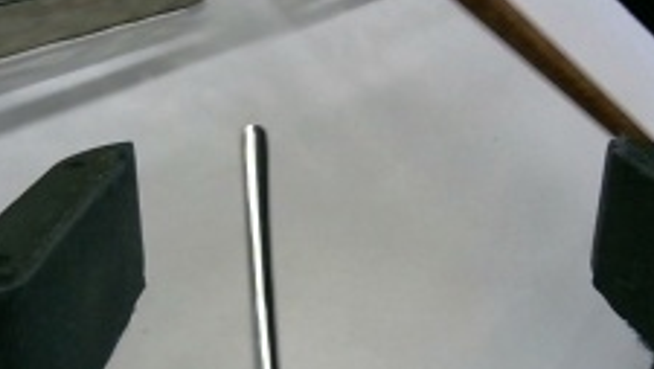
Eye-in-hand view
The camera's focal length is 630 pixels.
Depth comparison of the surface at x=13, y=120 and the surface at x=167, y=94: the farther is the surface at x=167, y=94.
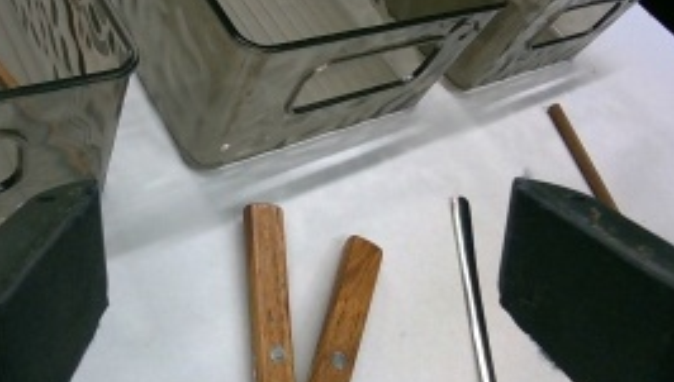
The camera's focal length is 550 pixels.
Depth comparison of the surface at x=26, y=347 and the surface at x=454, y=31: the farther is the surface at x=454, y=31.
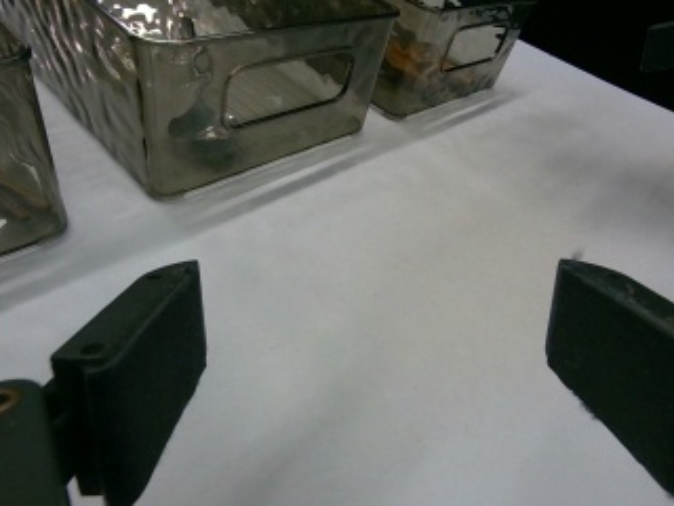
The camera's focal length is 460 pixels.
Depth comparison of the surface at x=36, y=209 and the surface at x=260, y=452: the farther is the surface at x=36, y=209.
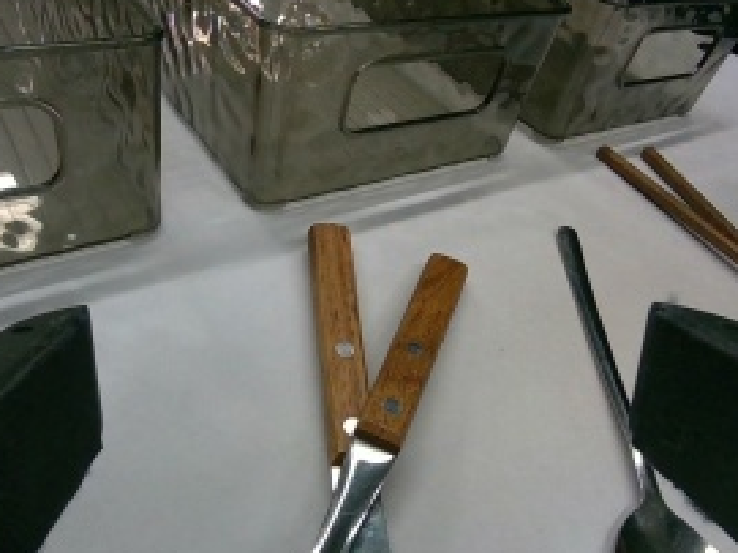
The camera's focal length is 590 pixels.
Depth comparison of the surface at x=401, y=273 and the surface at x=66, y=254: the farther is the surface at x=401, y=273.
